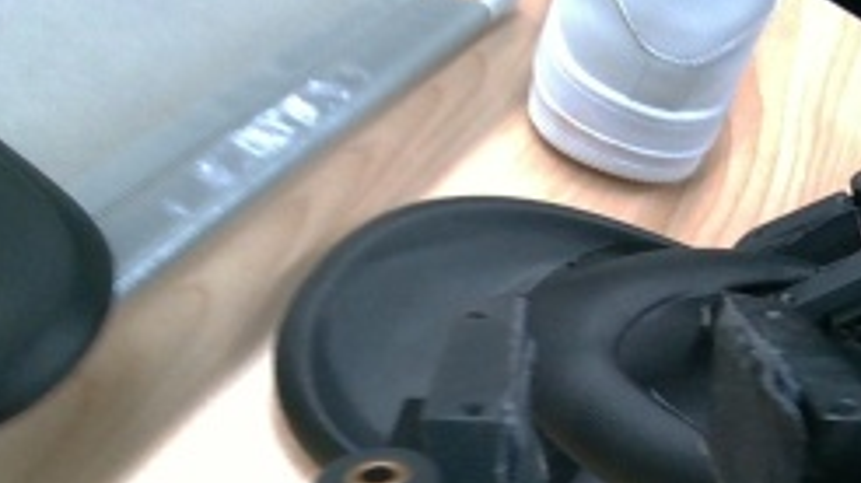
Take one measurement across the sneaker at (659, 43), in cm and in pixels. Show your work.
Physical span ≈ 7.7 cm
Opposite edges: (547, 18), (748, 63)
Span in the image = √((748 − 547)² + (63 − 18)²) = 206 px
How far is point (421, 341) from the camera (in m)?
0.232
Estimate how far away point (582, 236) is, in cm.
26.3
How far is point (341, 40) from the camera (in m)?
0.307
